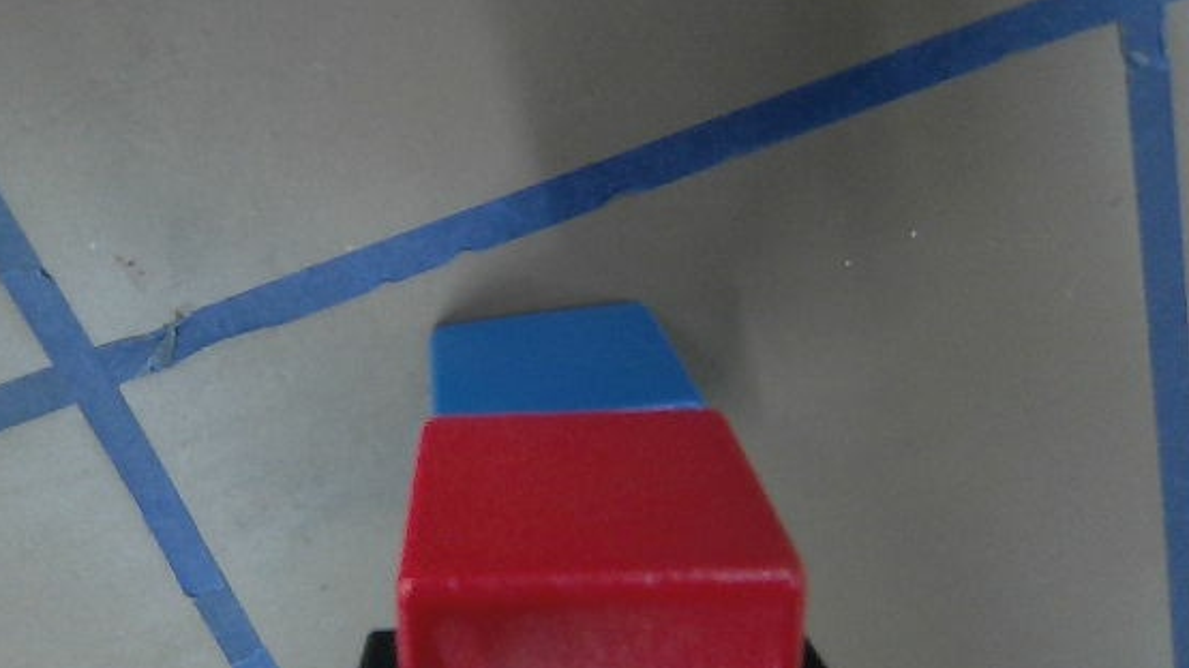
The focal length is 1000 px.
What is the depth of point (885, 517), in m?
0.249
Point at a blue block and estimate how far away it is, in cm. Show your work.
Position in the image: (560, 362)
Edges: (431, 365), (678, 355)
Span in the image = √((678 - 431)² + (365 - 355)²) = 247 px
Real span ≈ 4.9 cm
Distance from the camera = focal length × real span / span in the image = 1000 × 4.9 / 247 = 19.8 cm
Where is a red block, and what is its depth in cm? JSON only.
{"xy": [592, 626], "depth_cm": 11.8}
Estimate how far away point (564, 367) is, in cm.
19.3
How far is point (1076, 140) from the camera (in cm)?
21.5
